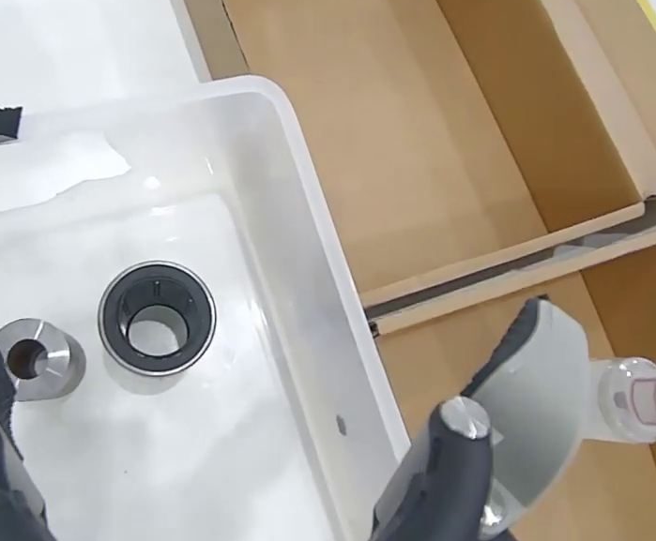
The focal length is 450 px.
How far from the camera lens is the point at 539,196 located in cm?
35.3

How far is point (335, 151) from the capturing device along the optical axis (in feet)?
1.032

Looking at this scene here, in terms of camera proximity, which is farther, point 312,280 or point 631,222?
point 631,222

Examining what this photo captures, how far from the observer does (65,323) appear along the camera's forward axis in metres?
0.228

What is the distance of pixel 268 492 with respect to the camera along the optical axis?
24.6 cm

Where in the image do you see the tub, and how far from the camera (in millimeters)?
[252, 97], 200 millimeters

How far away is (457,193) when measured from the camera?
1.108 ft

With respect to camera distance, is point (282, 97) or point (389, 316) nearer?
point (282, 97)

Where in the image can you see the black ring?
[160, 319]

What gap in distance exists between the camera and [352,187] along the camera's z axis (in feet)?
1.021

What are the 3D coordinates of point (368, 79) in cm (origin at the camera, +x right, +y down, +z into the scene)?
(2.7, -13.9, 33.9)

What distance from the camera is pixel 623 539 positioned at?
315 mm

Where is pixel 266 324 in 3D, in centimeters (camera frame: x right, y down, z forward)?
(-3.9, 3.3, 26.9)

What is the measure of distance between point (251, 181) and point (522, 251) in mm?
152

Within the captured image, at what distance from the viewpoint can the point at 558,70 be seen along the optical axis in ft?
1.050

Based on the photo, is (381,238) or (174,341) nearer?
(174,341)

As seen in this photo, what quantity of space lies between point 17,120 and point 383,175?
228 millimetres

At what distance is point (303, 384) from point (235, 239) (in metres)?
0.097

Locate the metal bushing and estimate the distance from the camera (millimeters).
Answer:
(39,361), 191 millimeters

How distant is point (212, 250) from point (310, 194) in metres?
0.097
